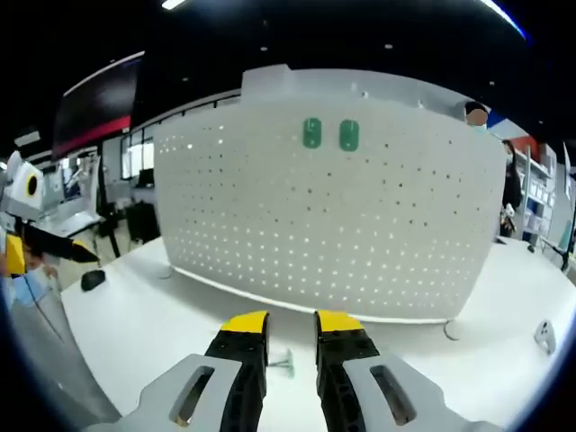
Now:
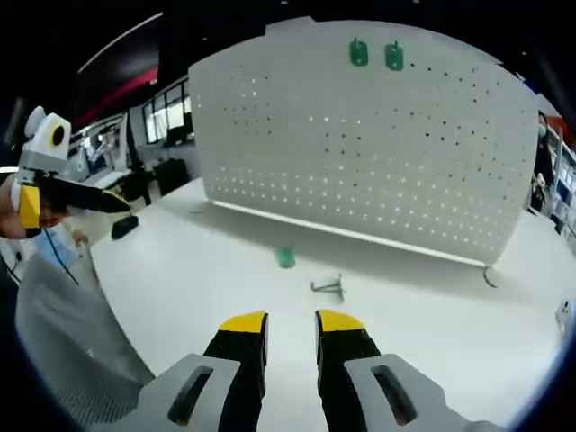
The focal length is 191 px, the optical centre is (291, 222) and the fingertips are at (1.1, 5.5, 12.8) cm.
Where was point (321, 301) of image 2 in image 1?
[274, 375]
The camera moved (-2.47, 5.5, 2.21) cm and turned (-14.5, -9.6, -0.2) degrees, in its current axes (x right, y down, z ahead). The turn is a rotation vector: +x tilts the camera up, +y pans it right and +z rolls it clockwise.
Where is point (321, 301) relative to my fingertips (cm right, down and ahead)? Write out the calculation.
Same point in image 1: (274, 375)
Lens distortion: too large to triangulate
Estimated depth ≈ 23.0 cm
Right of the camera ≈ 3.9 cm
Down from the camera ≈ 10.2 cm
Offset = (right, down, depth) - fingertips = (3.9, 10.2, 23.0) - (1.1, 5.5, 12.8) = (2.8, 4.7, 10.2) cm
Between the fingers? no
